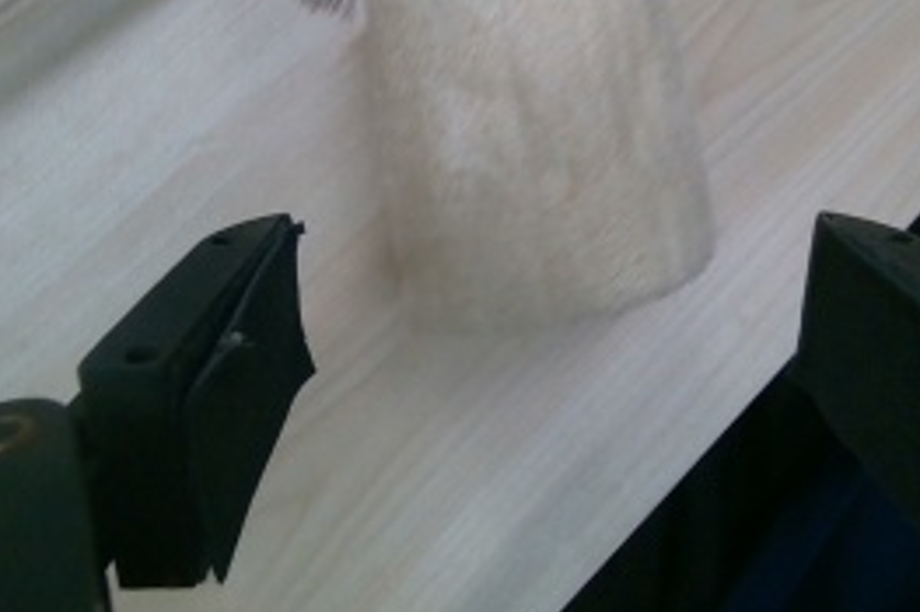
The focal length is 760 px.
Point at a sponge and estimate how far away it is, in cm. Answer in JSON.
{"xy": [536, 124], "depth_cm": 13.1}
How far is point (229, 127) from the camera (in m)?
0.18
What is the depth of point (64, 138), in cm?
16.7
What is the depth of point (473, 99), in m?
0.13
